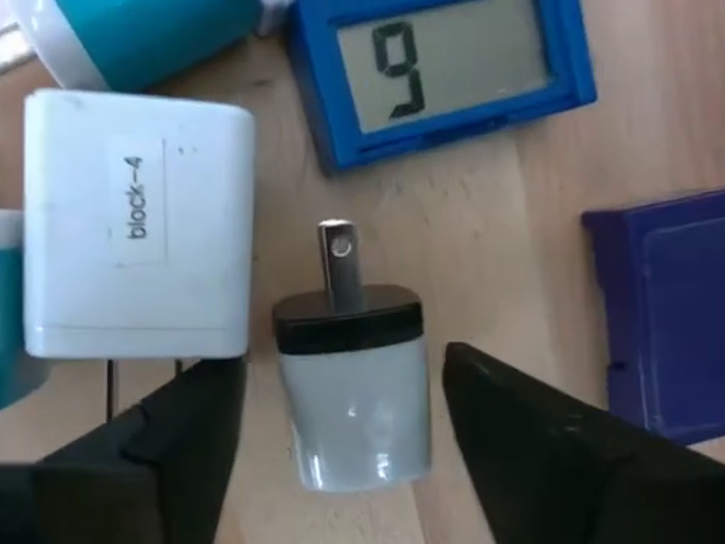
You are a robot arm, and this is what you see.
what's the forward distance to the dark blue block from the fingertips along the gripper's axis
Answer:
13 millimetres
What two moves in the plane normal to the approach direction would put the TCP in line with the dark blue block?
Answer:
right 83 millimetres / up 7 millimetres
